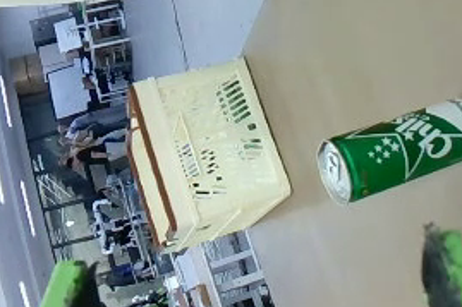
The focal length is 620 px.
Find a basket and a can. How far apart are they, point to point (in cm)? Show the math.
Basket: pixel (203, 150), depth ≈ 98.1 cm
Can: pixel (401, 150), depth ≈ 46.2 cm
Difference in the image plane ≈ 21.0 cm
Depth difference = 98.1 − 46.2 = 51.9 cm
Total distance = √(difference in the image plane² + depth difference²) = √(21.0² + 51.9²) = 56.0 cm
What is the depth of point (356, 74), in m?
0.69
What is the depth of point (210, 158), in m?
0.98
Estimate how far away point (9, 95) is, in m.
5.36
